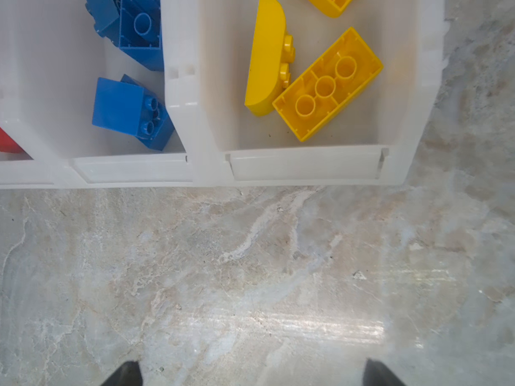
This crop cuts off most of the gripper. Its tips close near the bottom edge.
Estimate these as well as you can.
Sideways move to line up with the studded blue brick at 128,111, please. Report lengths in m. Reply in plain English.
The horizontal offset in the image from the tool tip to the studded blue brick at 128,111 is 0.094 m to the left.
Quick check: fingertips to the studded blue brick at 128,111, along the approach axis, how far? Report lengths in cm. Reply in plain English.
Measured along the approach axis, the fingertips are short of the studded blue brick at 128,111 by 14.7 cm.
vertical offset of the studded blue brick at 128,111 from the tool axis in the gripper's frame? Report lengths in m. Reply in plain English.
In the end effector's frame, the vertical correction needed to align with the studded blue brick at 128,111 is 0.060 m up.
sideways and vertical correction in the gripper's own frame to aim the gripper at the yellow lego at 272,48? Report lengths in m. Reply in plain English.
The alignment correction needed for the yellow lego at 272,48 in the gripper's own frame is 0.007 m to the right and 0.096 m up.
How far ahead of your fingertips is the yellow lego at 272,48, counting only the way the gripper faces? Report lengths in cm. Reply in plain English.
Ignoring sideways offset, the yellow lego at 272,48 is ahead of the fingertips along the tool axis by 14.1 cm.
